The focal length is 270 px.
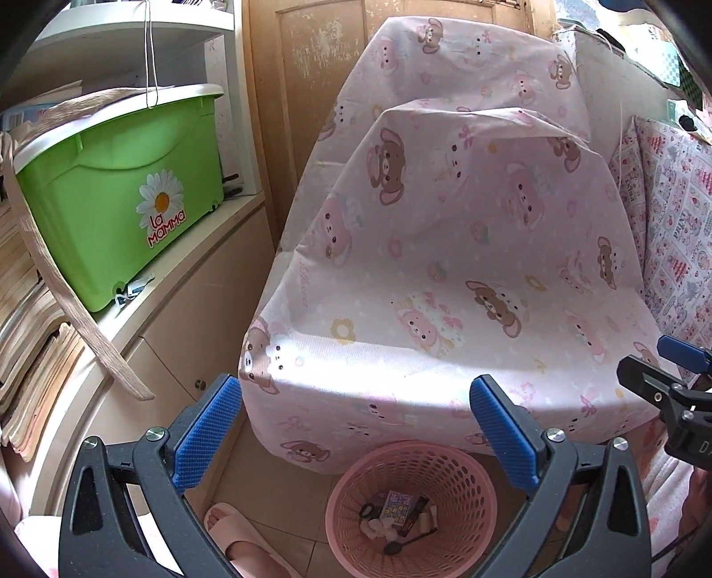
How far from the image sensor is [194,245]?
16.00 inches

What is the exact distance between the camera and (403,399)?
21.2 cm

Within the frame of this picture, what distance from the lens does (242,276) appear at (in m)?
0.56

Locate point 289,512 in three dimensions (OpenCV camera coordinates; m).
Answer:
(-0.140, 0.466, 0.441)

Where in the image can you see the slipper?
[244,535]

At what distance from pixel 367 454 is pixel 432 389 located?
0.22 metres

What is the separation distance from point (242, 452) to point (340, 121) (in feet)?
2.37

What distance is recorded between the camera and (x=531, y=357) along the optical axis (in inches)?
9.04

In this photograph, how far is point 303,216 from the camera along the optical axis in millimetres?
386

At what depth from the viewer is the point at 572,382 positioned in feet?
0.65

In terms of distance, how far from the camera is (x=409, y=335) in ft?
0.88

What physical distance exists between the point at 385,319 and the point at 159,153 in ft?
1.40

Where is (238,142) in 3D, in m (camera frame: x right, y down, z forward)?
(-0.255, -0.341, 0.494)

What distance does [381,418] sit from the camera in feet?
0.73

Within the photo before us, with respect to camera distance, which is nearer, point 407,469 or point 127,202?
point 127,202

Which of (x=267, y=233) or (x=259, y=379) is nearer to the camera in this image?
(x=259, y=379)

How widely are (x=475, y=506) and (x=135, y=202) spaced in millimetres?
710

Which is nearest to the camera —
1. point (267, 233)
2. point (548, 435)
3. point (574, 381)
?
point (548, 435)

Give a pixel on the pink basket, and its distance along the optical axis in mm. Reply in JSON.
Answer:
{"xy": [412, 506], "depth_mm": 442}
